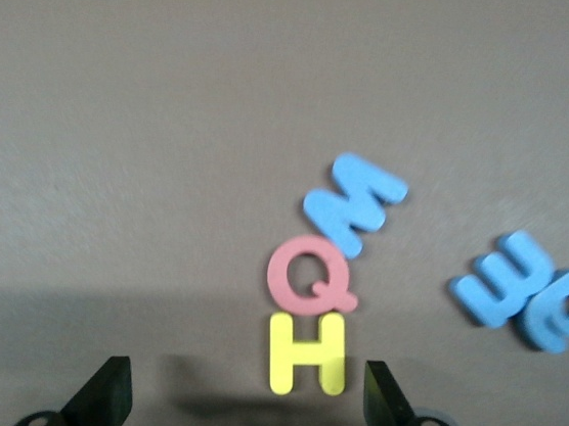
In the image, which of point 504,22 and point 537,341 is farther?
point 504,22

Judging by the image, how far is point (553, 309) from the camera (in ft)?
0.510

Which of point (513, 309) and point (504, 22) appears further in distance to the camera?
point (504, 22)

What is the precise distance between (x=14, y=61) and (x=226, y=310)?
5.86 inches

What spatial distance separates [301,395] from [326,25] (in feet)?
0.529

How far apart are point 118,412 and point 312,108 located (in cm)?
14.2

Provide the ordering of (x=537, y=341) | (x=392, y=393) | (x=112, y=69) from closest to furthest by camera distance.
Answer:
(x=392, y=393)
(x=537, y=341)
(x=112, y=69)

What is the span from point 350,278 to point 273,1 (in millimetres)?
129

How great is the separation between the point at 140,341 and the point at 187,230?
5.0cm

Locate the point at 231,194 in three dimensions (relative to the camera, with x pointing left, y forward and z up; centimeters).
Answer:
(2.3, 17.1, 0.8)

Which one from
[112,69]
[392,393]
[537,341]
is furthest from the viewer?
[112,69]

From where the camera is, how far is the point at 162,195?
171mm

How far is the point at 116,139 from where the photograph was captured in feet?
0.572

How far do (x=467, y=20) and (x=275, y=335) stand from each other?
16.1cm

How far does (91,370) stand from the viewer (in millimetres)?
159

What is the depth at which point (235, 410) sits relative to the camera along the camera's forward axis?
0.516 feet

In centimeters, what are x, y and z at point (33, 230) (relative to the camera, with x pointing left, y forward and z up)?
(10.9, 16.8, -0.8)

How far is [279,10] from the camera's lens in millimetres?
183

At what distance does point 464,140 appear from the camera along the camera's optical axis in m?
0.174

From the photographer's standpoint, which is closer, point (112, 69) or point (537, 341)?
point (537, 341)

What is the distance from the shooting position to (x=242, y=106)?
0.176m

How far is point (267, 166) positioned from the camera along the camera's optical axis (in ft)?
0.565

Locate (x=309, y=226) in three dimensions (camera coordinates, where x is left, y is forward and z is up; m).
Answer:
(-0.011, 0.169, -0.006)
